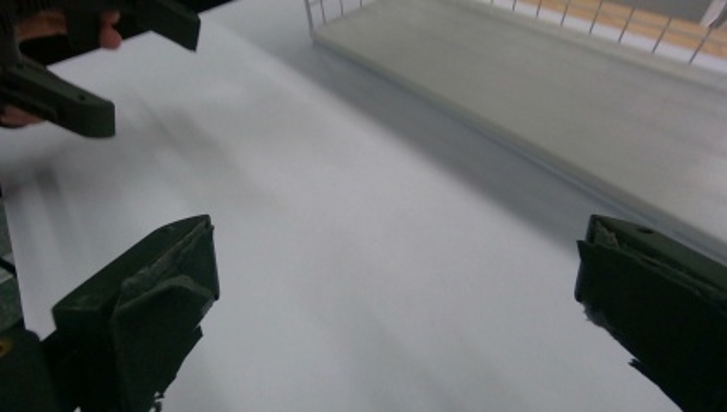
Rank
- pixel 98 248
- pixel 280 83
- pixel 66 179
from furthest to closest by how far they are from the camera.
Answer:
1. pixel 280 83
2. pixel 66 179
3. pixel 98 248

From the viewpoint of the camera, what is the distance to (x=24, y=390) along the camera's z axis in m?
0.048

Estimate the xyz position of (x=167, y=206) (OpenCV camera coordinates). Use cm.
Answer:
(-13.2, 0.1, 25.1)

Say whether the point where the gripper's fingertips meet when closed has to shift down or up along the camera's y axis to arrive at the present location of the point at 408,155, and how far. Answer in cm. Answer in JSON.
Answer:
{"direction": "up", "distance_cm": 4.2}

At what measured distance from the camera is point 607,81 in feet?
0.899

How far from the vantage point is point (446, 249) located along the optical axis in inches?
8.32

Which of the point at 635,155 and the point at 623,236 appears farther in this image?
the point at 635,155

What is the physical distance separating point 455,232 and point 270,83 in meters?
0.224

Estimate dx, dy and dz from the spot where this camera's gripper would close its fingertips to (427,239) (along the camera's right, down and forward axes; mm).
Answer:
(29, 13, 105)

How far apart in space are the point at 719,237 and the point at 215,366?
257 mm

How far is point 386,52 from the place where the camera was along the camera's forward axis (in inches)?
12.96

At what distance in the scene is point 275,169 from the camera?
0.874 ft

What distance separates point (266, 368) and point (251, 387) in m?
0.010

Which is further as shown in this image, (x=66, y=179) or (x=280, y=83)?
(x=280, y=83)

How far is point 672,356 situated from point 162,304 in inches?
3.66

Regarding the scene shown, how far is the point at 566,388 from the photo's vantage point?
160 mm

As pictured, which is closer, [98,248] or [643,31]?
[98,248]

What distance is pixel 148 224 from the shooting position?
9.57 inches

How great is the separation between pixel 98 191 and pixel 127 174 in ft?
0.073

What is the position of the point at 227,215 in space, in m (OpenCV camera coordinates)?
(-0.088, 0.006, 0.243)

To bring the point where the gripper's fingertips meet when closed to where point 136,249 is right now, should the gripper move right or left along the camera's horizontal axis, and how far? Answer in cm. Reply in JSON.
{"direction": "left", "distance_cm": 5.3}

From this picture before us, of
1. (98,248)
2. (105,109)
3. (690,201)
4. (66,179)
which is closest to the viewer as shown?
(105,109)

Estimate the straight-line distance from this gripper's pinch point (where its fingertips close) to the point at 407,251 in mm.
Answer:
104

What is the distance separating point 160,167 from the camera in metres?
0.278

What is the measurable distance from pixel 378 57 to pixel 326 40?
2.60 inches

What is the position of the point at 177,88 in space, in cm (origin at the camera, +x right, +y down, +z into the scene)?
(-17.4, -11.0, 34.7)

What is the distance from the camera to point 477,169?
24.9 cm
